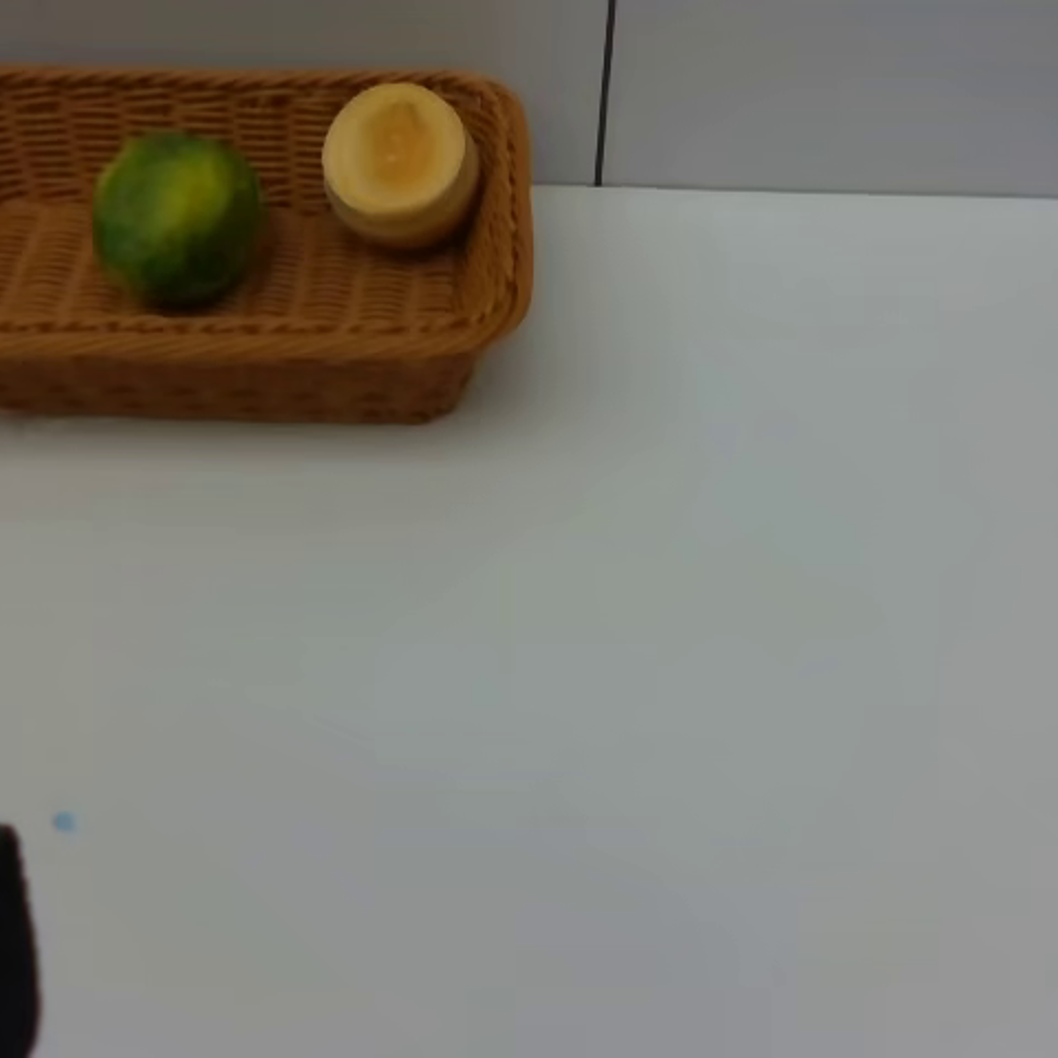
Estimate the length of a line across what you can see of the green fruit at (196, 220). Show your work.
True size ≈ 6.9 cm
Edges: (93, 220), (263, 220)
Size in pixels = 263 − 93 = 170 px
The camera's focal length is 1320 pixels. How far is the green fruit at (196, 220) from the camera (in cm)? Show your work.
Depth = focal length × true size / size in pixels = 1320 × 6.9 / 170 = 53.6 cm
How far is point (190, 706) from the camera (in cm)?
44.3
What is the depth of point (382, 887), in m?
0.40
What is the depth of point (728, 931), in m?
0.39
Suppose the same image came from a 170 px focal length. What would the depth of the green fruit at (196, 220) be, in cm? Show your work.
Depth = focal length × true size / size in pixels = 170 × 6.9 / 170 = 6.9 cm
